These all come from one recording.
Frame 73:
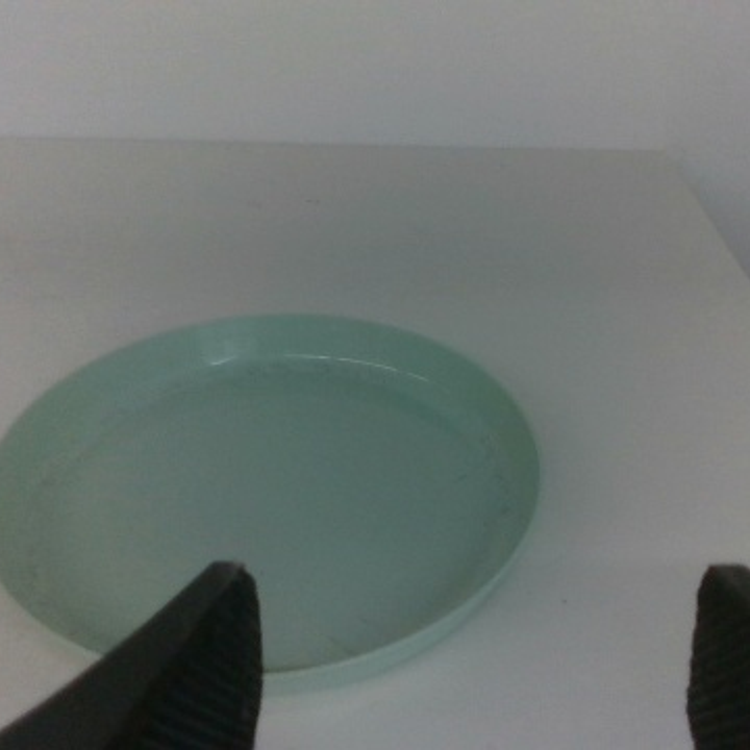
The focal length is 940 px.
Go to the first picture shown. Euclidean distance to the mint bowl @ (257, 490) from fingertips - 22.9 centimeters.
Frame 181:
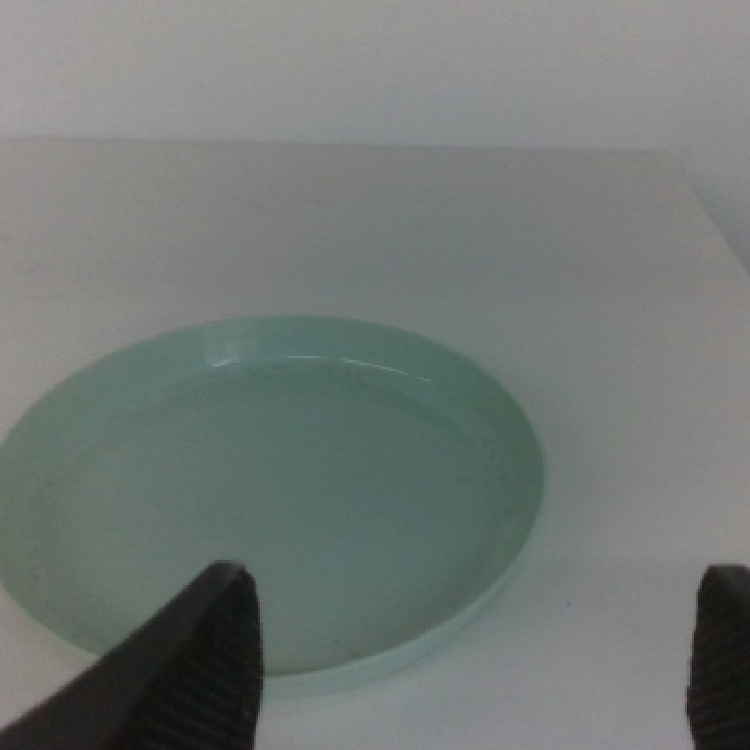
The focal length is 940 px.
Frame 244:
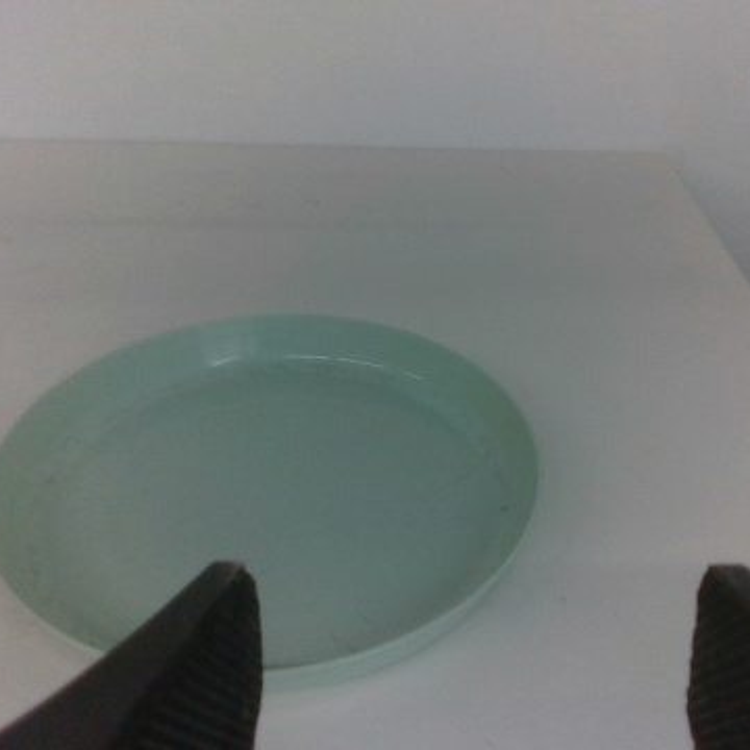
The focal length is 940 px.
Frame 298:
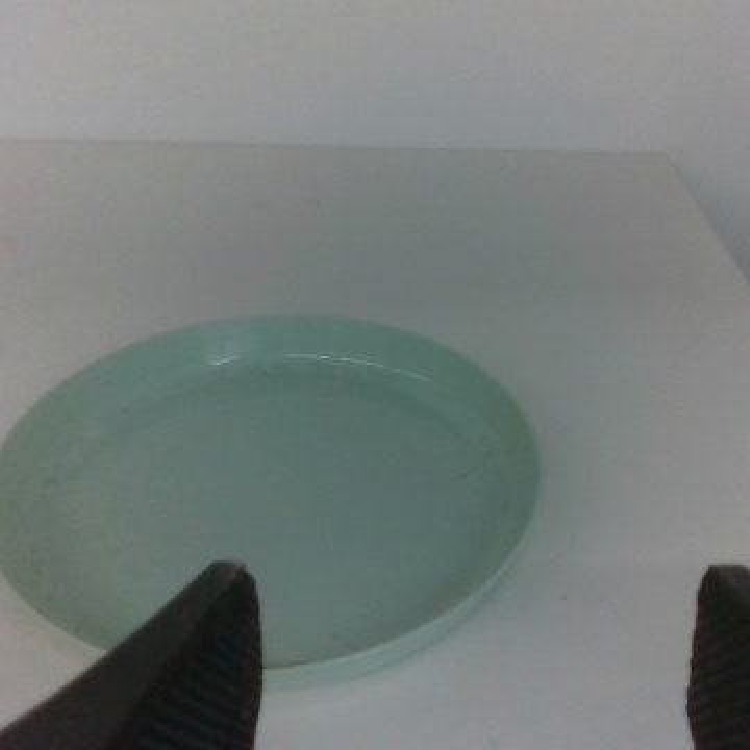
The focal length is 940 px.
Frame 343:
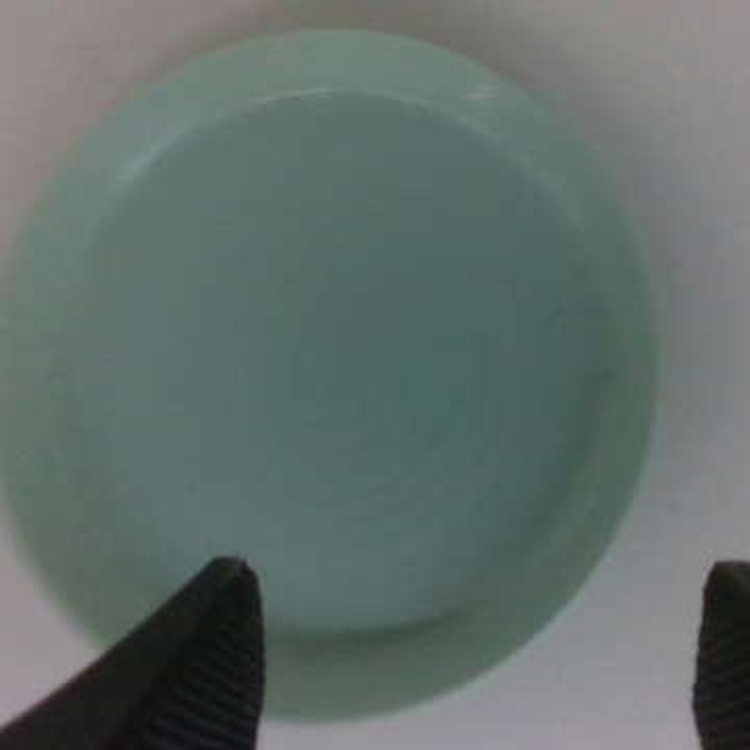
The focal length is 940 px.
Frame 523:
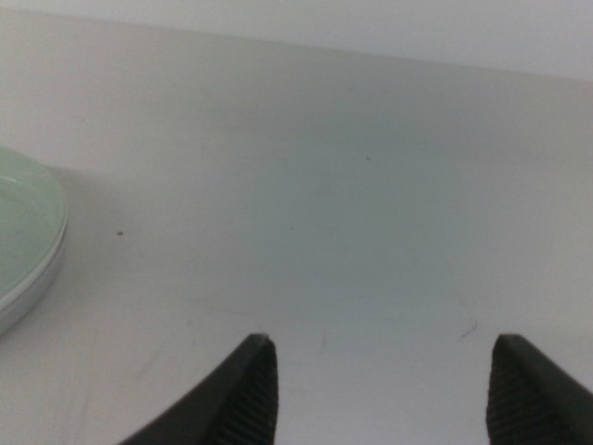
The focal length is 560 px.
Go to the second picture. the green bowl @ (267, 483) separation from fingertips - 23.0 centimeters.
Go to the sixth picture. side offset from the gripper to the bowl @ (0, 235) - Left 20.7 centimeters.
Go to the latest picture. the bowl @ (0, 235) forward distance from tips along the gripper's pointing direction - 19.0 centimeters.
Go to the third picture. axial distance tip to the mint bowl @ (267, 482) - 20.7 centimeters.
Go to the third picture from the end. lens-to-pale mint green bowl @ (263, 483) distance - 34.1 centimeters.
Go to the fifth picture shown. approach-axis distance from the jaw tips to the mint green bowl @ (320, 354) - 16.0 centimeters.
